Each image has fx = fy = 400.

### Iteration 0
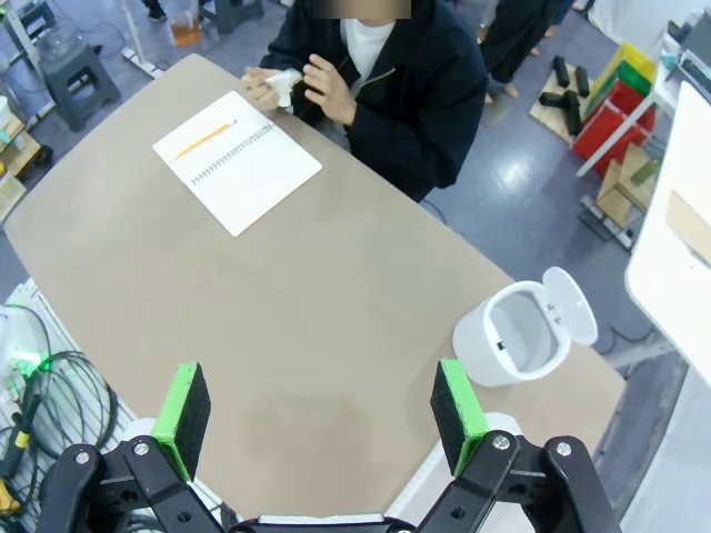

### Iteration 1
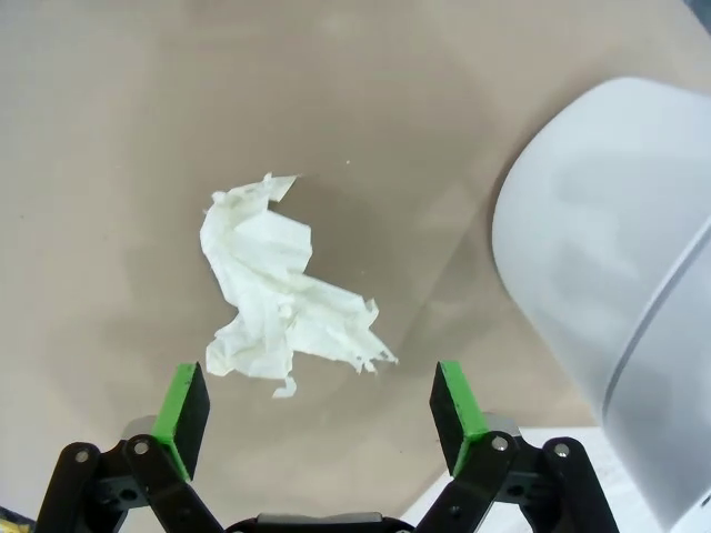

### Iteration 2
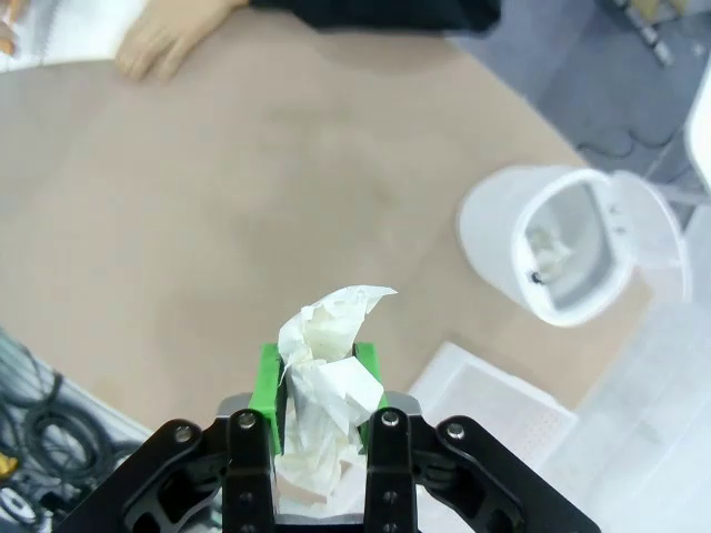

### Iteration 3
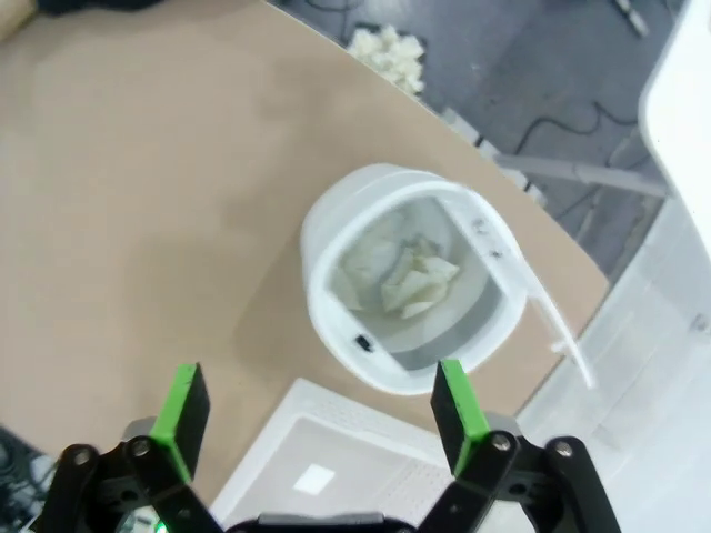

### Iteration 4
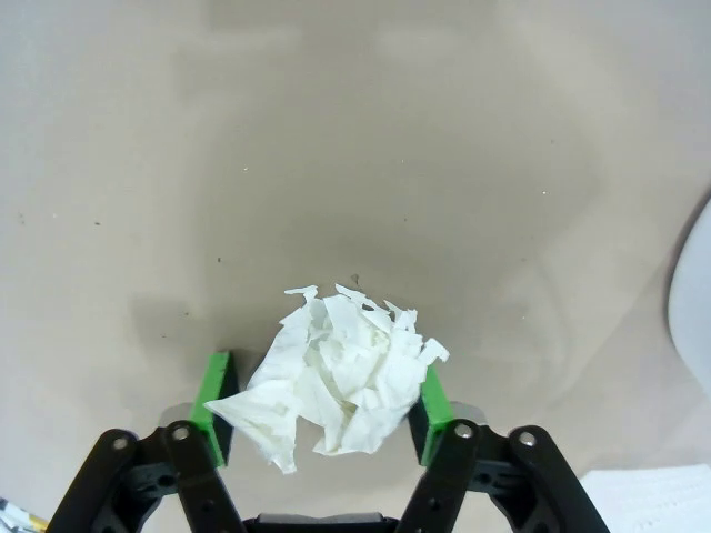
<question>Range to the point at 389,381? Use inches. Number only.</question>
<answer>4.8</answer>
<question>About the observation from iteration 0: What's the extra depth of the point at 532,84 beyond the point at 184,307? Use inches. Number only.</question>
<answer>60.0</answer>
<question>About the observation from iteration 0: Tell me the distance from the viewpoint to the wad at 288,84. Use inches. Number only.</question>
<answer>26.9</answer>
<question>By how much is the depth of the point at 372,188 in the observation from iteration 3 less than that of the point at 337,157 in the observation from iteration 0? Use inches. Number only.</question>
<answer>19.7</answer>
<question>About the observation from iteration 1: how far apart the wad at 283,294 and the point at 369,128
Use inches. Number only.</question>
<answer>2.8</answer>
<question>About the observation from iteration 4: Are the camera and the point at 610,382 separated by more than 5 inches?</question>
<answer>yes</answer>
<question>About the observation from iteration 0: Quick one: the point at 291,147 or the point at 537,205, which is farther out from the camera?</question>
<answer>point at 537,205</answer>
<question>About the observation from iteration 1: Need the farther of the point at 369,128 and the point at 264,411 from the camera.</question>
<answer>point at 264,411</answer>
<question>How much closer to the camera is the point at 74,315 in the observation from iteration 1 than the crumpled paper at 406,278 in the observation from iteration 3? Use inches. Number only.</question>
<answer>7.5</answer>
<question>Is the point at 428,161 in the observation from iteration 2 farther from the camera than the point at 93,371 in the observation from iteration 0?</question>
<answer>no</answer>
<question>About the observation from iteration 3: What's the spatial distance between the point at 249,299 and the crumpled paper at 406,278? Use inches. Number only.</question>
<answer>5.6</answer>
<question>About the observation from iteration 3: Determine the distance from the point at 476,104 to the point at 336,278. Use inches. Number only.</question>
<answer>42.2</answer>
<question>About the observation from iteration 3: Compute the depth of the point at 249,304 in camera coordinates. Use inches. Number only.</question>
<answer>14.4</answer>
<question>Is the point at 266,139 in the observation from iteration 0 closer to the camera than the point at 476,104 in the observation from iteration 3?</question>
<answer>yes</answer>
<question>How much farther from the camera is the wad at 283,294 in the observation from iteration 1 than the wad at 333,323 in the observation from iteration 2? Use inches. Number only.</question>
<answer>1.3</answer>
